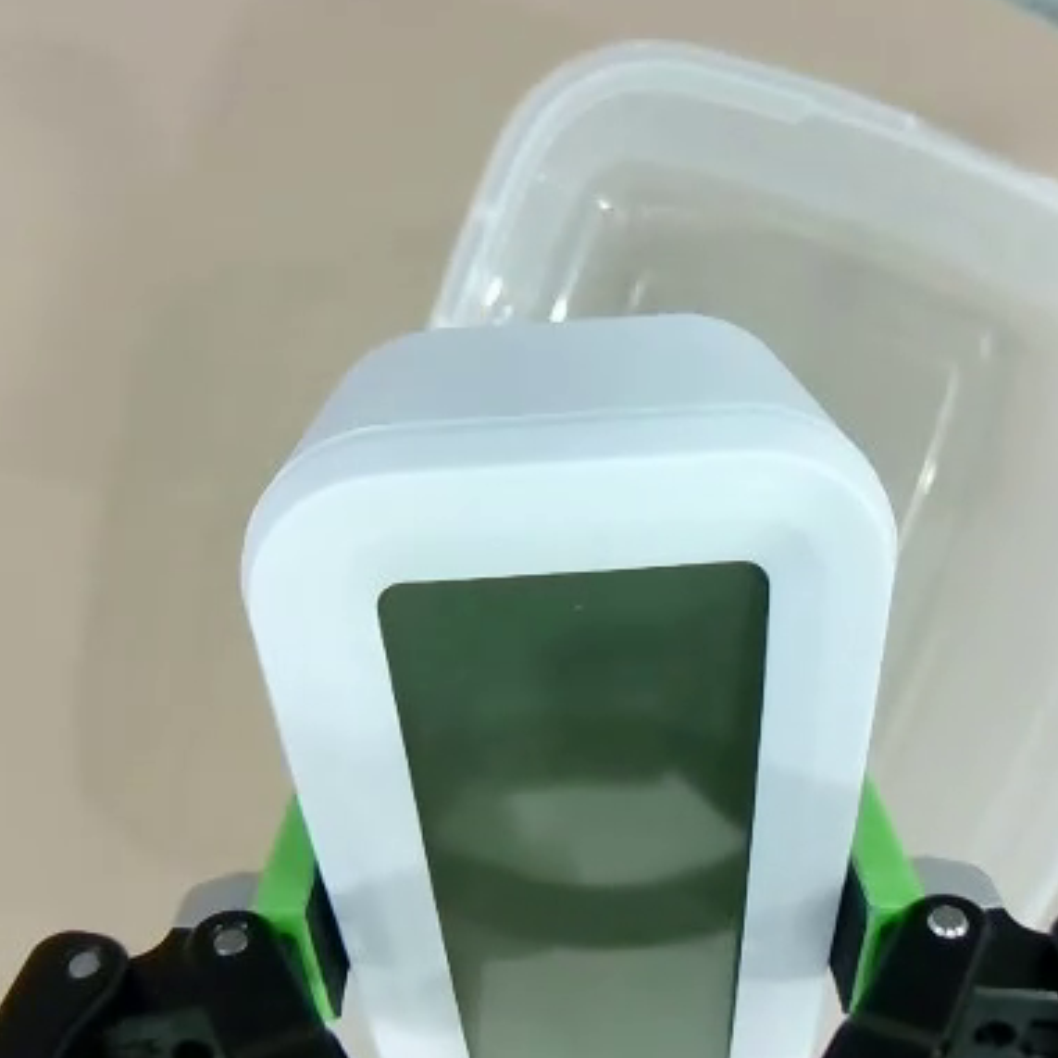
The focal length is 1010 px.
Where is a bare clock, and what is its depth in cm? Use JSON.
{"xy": [587, 737], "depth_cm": 10.1}
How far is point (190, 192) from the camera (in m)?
0.311
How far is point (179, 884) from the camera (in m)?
0.377
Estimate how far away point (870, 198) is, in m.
0.246
